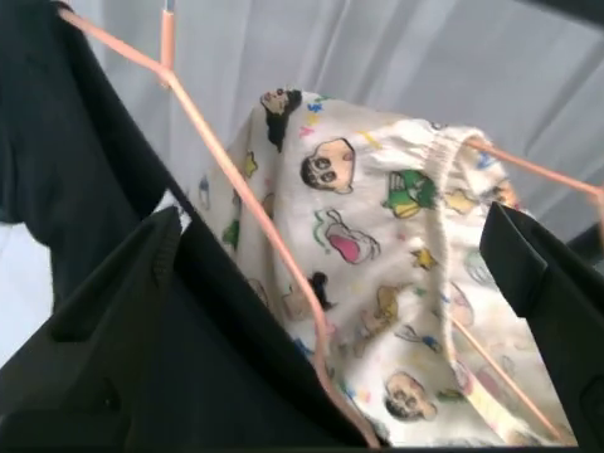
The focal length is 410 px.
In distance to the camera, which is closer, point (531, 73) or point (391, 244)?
point (391, 244)

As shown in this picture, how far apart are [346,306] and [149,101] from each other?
883mm

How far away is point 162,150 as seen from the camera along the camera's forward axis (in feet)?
3.717

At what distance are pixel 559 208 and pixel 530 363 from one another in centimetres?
137.6

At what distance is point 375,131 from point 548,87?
3.167ft

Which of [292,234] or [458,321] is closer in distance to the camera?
[458,321]

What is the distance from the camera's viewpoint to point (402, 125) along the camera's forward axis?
10.28 inches

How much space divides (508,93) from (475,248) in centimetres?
91.4

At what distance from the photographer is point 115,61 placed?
893mm

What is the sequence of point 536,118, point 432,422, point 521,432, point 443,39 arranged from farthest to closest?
point 536,118, point 443,39, point 432,422, point 521,432

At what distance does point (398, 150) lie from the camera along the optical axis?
0.858 feet

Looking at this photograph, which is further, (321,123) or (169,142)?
(169,142)

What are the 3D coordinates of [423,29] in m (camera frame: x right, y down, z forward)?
(0.257, -0.416, 0.854)

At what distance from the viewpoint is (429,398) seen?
301 mm

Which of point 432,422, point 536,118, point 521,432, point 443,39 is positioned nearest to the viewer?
point 521,432

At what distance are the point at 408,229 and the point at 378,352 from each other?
3.77 inches

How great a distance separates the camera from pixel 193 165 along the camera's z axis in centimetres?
120.1

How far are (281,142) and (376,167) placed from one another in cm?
8.2

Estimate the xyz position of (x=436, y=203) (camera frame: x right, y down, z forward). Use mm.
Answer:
(85, -15, 257)

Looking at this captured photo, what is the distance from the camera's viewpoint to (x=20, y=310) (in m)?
1.045

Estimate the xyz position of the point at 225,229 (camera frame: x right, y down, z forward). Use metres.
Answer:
(-0.081, 0.003, 0.437)

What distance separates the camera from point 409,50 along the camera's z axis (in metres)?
0.896

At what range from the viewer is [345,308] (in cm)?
31.4
